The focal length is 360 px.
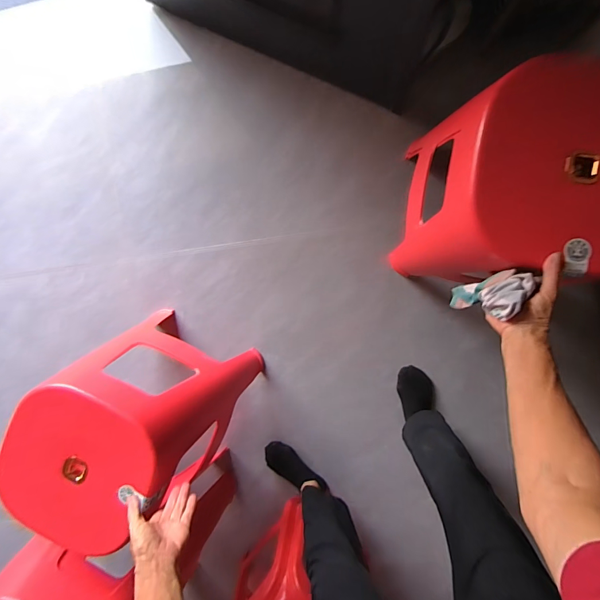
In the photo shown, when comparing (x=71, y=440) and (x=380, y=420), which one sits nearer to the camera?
(x=71, y=440)

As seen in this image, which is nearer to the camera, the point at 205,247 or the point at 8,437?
the point at 8,437

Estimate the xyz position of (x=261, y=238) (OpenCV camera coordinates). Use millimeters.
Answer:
(-108, -174, 1007)

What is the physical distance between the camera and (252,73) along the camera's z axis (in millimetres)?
942

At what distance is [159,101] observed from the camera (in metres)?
0.996

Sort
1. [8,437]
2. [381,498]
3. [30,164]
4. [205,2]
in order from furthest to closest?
[30,164] > [381,498] > [205,2] > [8,437]

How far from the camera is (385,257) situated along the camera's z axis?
3.178ft

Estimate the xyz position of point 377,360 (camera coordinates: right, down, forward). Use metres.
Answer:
(0.222, 0.170, 1.016)

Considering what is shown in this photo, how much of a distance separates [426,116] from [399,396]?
0.753m

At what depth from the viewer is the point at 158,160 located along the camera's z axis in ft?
3.341

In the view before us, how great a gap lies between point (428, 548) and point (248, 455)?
1.782ft

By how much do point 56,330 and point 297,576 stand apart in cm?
95.7

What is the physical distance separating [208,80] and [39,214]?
0.671m

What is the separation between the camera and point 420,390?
3.250ft

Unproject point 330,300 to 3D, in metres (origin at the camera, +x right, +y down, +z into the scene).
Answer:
(0.090, -0.001, 1.030)

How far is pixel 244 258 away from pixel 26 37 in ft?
3.720

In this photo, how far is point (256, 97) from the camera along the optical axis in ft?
3.124

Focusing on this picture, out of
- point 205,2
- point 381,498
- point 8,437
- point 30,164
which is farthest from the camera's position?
point 30,164

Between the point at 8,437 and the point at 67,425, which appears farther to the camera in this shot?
the point at 67,425

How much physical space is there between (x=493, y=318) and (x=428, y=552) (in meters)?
0.786

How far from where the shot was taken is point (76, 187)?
3.574 ft

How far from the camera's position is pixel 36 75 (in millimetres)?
1256

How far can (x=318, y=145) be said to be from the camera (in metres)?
0.945
